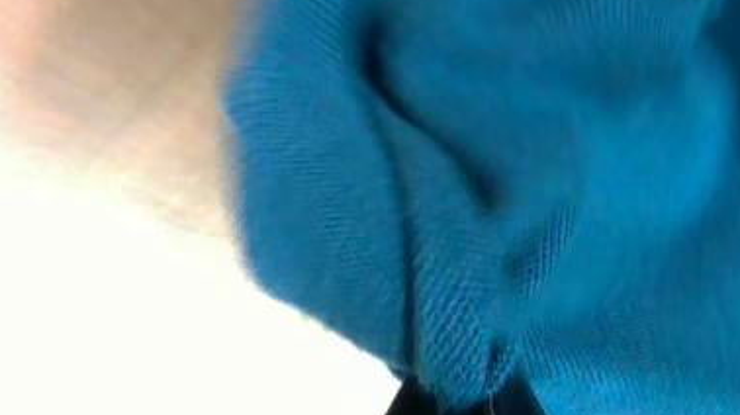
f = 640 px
| fingertip-to-blue cloth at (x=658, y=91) distance | 77 mm |
